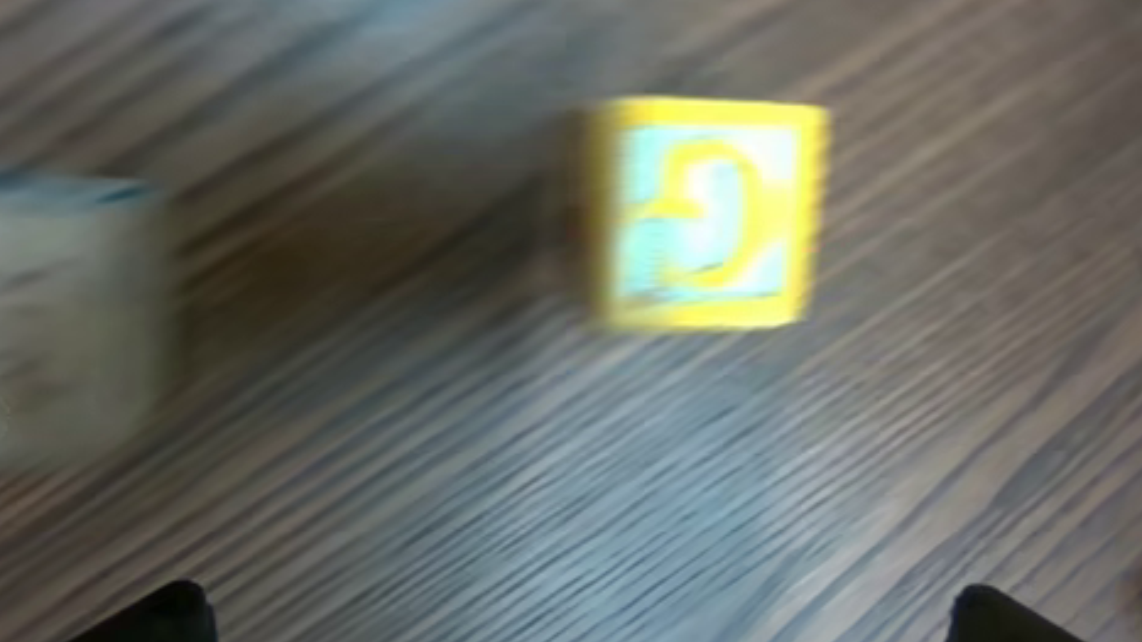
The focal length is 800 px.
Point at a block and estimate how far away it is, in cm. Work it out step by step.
Location: (709, 165)
Edge pixels: (708, 101), (708, 329)
Size in pixels = 329 - 101 = 228 px
Physical size ≈ 2.9 cm
Depth = focal length * physical size / size in pixels = 800 * 2.9 / 228 = 10.2 cm
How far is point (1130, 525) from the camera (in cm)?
17.4
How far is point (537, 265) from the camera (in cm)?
12.8
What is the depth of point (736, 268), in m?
0.103
